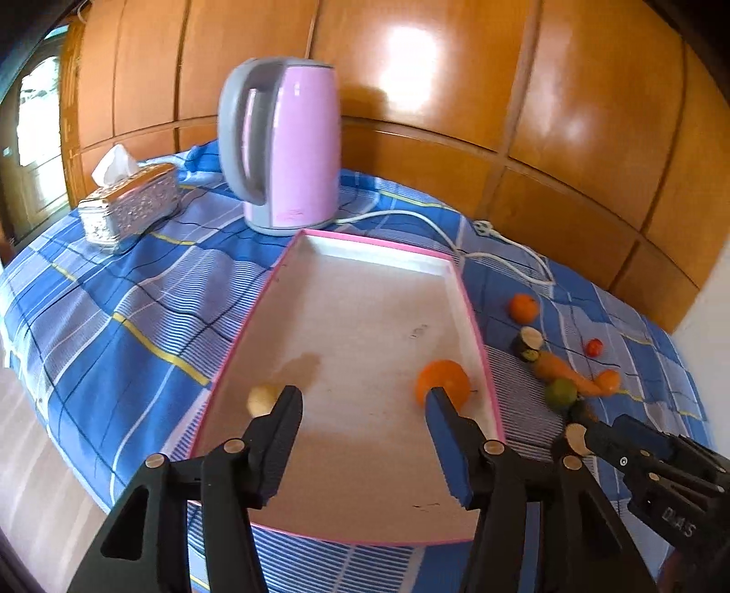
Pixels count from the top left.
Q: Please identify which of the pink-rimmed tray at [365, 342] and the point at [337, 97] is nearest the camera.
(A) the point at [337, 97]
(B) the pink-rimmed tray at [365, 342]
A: (B) the pink-rimmed tray at [365, 342]
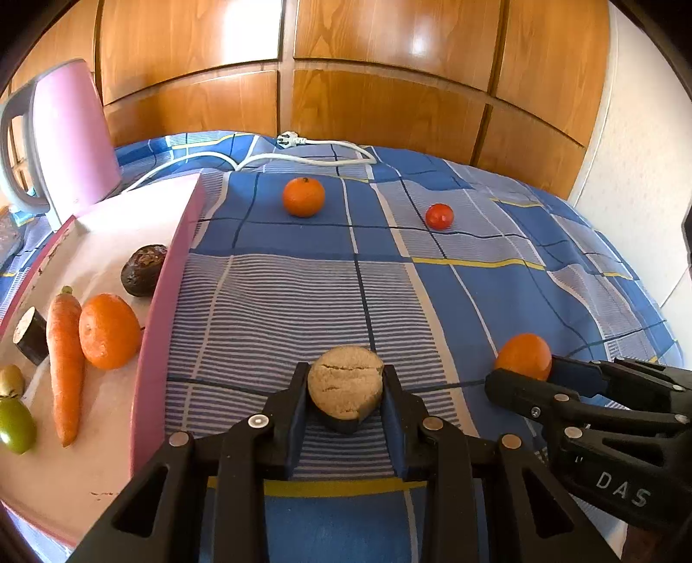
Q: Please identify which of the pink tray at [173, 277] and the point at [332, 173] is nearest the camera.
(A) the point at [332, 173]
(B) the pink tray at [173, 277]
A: (B) the pink tray at [173, 277]
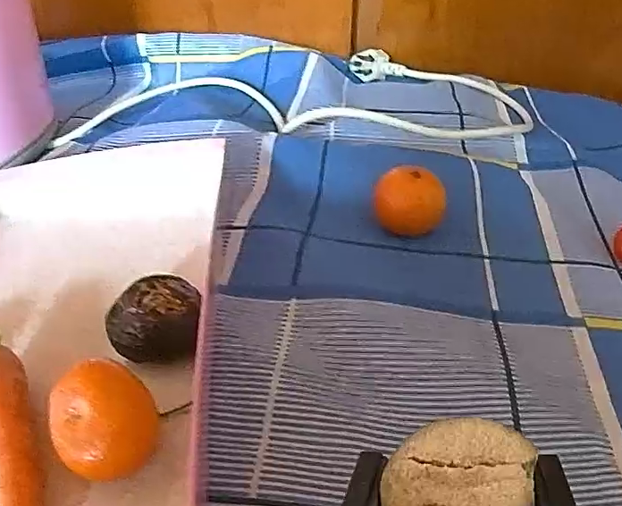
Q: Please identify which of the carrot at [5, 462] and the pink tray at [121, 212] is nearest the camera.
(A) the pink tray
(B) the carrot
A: (B) the carrot
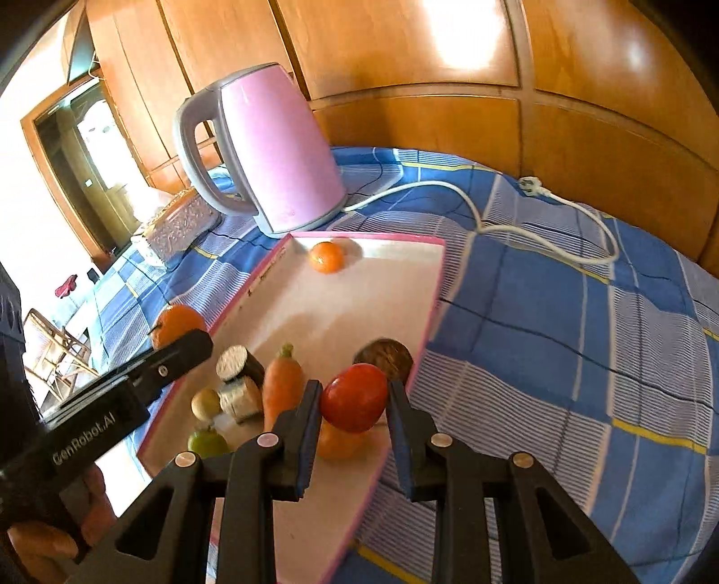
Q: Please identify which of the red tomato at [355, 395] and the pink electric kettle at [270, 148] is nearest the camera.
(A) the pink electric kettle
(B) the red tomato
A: (B) the red tomato
